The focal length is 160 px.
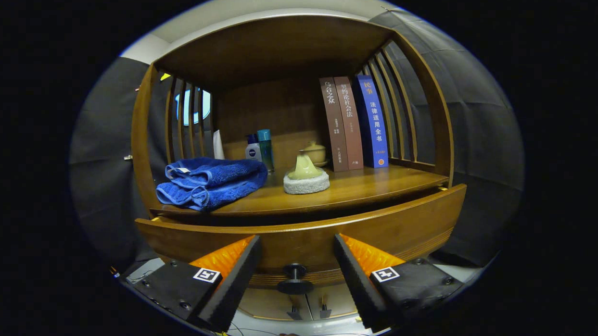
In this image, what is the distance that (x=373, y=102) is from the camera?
1.010 feet

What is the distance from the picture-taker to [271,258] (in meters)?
0.132

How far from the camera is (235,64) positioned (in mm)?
307

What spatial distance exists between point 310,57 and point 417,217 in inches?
18.67

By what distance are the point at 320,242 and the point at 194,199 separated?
0.163 m

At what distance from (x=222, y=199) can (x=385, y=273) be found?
0.668 ft

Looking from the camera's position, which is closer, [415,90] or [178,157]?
[178,157]

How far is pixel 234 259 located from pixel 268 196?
143mm

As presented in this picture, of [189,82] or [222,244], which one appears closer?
[222,244]

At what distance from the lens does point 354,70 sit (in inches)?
16.37

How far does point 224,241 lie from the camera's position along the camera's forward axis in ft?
0.432

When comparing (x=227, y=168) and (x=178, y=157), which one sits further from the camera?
(x=178, y=157)

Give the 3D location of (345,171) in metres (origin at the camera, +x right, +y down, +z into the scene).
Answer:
(0.104, 0.009, 0.344)

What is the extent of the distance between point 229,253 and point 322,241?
8.4 cm

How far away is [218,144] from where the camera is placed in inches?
16.56

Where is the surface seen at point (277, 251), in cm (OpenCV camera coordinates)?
(-2.1, 9.2, 13.2)

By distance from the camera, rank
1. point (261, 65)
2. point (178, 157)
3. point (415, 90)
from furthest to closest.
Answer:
point (415, 90) → point (261, 65) → point (178, 157)

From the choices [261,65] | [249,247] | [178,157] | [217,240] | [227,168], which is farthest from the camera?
[261,65]

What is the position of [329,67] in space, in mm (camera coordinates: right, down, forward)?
(98, -371, 399)

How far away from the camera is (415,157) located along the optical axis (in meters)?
0.262

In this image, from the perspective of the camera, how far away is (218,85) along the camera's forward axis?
416mm

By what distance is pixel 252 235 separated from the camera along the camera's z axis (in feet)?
0.430

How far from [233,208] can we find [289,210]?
0.254ft
